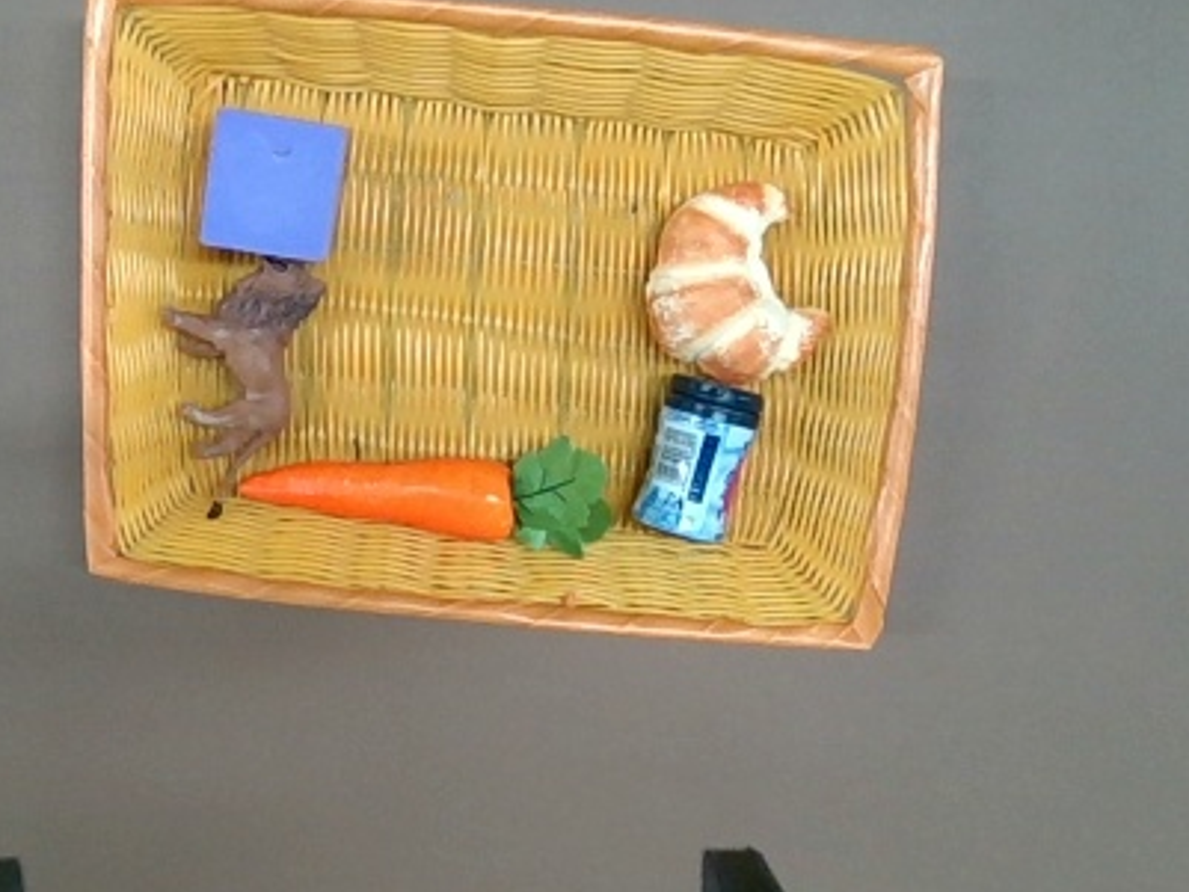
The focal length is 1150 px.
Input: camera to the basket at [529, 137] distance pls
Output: 58 cm
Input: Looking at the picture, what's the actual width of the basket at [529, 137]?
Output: 39 cm
